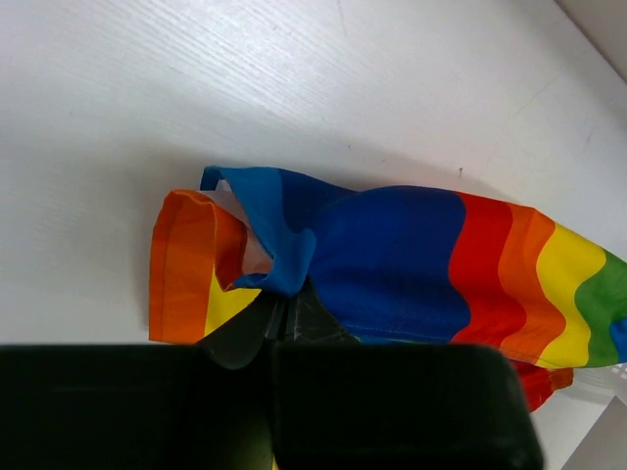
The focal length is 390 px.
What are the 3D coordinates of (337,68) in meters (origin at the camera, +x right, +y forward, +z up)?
(0.024, 0.291, 0.130)

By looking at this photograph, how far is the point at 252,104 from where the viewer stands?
281mm

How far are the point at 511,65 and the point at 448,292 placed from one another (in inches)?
8.54

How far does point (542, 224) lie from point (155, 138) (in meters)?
0.328

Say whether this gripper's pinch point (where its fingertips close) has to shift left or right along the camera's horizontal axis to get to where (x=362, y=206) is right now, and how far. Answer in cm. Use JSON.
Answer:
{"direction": "right", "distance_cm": 4.6}

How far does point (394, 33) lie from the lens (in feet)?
0.971

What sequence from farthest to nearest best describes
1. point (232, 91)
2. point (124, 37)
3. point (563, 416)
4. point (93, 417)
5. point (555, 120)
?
1. point (563, 416)
2. point (555, 120)
3. point (232, 91)
4. point (124, 37)
5. point (93, 417)

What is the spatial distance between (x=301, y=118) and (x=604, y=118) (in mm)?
348

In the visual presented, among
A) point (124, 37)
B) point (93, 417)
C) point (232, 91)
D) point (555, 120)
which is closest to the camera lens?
point (93, 417)

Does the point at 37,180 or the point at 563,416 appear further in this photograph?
the point at 563,416

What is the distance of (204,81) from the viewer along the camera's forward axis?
264 mm

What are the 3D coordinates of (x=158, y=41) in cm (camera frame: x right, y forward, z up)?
(-9.5, 24.5, 12.7)

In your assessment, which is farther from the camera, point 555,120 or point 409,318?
point 555,120

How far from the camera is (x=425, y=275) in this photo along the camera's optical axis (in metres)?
0.301

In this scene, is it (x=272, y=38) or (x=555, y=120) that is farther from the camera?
(x=555, y=120)

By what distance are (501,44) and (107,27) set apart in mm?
312

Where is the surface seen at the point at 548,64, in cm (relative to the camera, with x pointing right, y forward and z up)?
(22.8, 35.8, 16.4)

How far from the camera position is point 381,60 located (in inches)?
11.84

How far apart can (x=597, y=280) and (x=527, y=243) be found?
0.091 meters

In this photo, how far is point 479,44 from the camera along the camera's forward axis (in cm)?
32.5

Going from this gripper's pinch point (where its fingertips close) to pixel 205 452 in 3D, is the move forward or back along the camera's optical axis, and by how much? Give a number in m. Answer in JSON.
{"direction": "back", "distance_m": 0.106}

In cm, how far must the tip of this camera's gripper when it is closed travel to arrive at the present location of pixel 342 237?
12.4

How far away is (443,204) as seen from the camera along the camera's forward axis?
0.311 m

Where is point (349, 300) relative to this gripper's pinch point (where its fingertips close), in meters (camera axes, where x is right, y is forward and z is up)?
(0.035, 0.116, -0.026)

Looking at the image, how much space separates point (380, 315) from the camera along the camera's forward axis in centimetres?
27.1

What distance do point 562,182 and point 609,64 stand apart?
0.402 feet

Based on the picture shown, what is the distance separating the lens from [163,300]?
0.960 ft
